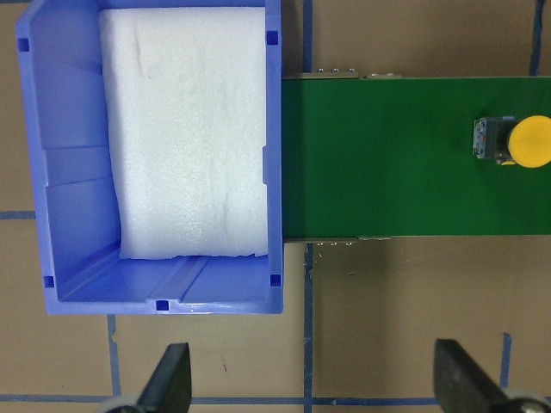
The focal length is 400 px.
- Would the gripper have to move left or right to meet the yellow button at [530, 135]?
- I'm going with right.
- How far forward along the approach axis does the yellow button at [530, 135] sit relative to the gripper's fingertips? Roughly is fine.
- 0.16 m ahead.
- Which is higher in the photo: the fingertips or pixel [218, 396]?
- The fingertips are higher in the photo.
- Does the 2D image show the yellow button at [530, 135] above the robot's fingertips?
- Yes.
